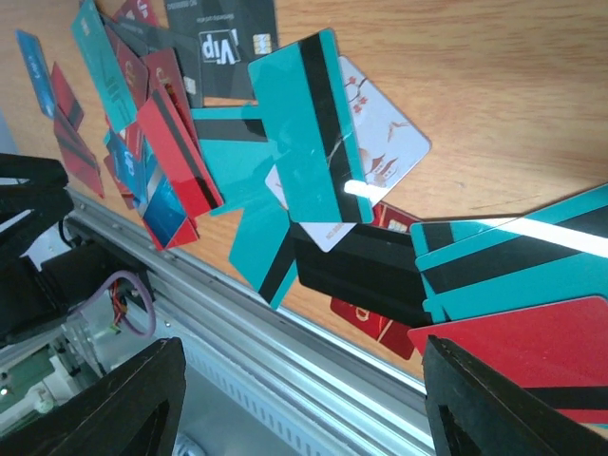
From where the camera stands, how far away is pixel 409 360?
0.657ft

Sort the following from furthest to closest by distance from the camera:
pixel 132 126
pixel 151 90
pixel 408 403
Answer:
1. pixel 132 126
2. pixel 151 90
3. pixel 408 403

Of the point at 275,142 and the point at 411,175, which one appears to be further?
the point at 275,142

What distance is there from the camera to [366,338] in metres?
0.22

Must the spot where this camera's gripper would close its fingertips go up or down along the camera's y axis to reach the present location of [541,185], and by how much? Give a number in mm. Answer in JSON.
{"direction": "up", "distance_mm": 47}

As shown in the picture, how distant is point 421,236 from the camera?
0.529 ft

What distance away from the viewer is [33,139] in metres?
0.48

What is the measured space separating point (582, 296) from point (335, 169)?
10.7cm

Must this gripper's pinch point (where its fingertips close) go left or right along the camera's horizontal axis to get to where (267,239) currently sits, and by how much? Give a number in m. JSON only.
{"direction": "left", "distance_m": 0.022}

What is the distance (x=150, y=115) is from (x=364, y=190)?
17.2cm

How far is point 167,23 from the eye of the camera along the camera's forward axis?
0.698 ft

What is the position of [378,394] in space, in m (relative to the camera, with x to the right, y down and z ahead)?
(0.049, 0.108, 0.237)

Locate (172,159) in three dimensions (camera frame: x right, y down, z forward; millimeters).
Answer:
(-92, -47, 265)

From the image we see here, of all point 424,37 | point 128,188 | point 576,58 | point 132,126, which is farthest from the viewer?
point 128,188

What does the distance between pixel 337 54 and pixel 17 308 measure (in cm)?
39.8

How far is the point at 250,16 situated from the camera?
0.17 meters

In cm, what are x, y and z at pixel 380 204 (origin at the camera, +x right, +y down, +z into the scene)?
(3.6, -0.9, 16.9)

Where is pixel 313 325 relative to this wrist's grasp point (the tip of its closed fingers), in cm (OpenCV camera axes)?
(0.7, 3.3, 15.3)

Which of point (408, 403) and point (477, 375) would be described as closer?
point (477, 375)

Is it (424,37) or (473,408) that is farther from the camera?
(424,37)

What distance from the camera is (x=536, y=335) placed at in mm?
145

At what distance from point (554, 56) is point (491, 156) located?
0.113ft

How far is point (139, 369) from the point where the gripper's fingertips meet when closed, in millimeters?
40

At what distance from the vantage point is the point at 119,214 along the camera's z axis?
1.296 ft

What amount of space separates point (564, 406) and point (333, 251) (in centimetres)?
11.8

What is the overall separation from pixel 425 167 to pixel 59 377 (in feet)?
4.74

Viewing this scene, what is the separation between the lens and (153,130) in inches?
10.46
